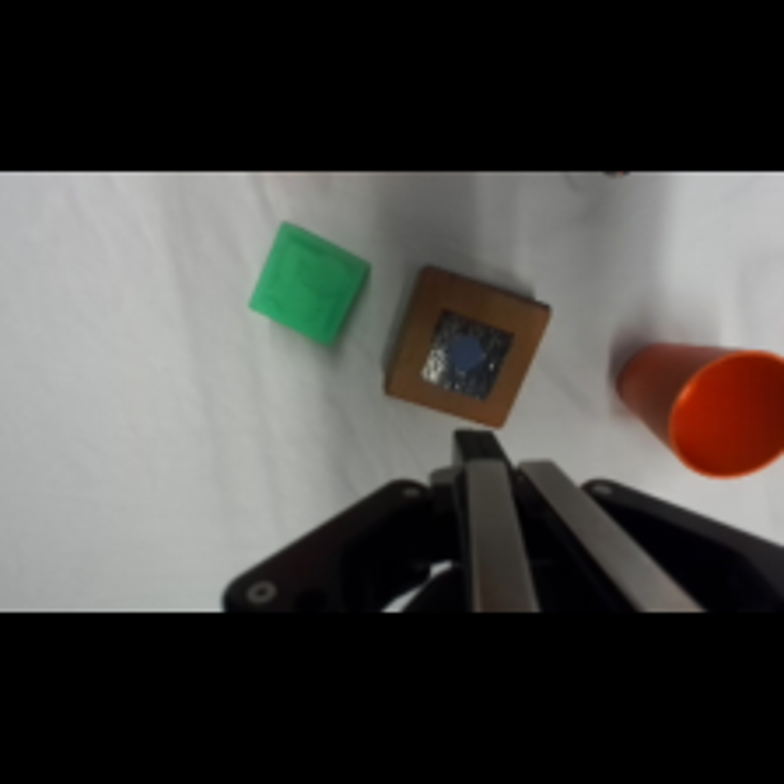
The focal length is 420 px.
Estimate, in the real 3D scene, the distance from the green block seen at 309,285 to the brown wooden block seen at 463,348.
4.2 in

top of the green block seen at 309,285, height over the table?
2.1 in

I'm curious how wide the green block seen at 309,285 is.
2.2 in

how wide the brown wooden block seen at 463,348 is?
3.5 in

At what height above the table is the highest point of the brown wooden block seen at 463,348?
1.5 in

